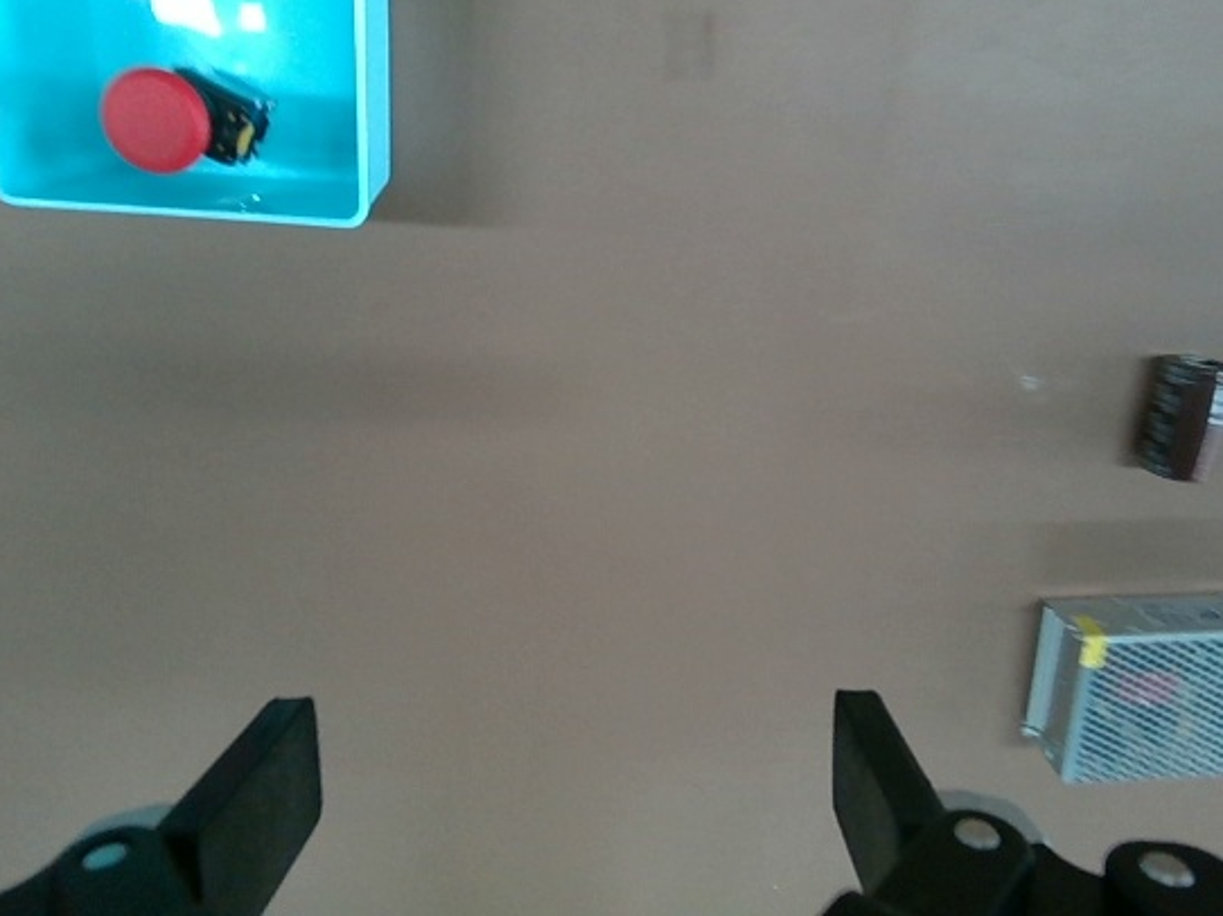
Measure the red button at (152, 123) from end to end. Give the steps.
True size ≈ 3.8 cm
Edge pixels: (121, 155), (191, 84)
Apparent size = √((191 - 121)² + (155 - 84)²) = 100 px
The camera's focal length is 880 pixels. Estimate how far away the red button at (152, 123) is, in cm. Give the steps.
Distance = focal length · true size / apparent size = 880 · 3.8 / 100 = 33.4 cm
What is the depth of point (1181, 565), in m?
0.497
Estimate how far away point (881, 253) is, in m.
0.431
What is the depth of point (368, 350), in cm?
43.4
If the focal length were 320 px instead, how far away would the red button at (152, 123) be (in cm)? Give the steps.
Distance = focal length · true size / apparent size = 320 · 3.8 / 100 = 12.2 cm
